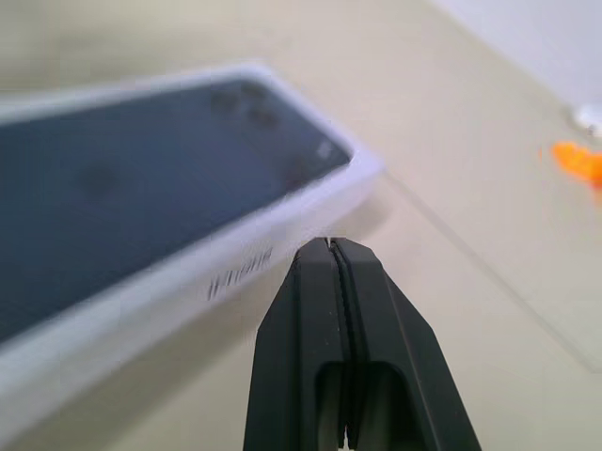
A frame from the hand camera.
The surface at column 377, row 290 has a depth from the camera of 0.071 m.
The actual distance between the surface at column 158, row 306 and the surface at column 216, row 252 is close to 0.021 m.
As the crow flies, the surface at column 377, row 290 to the surface at column 333, row 308 is 0.010 m.
The surface at column 216, row 252 is at a depth of 0.106 m.
The camera is separated from the surface at column 333, row 308 by 0.066 m.
The vector from the surface at column 522, row 286 to the surface at column 323, row 120 has a length of 0.142 m.
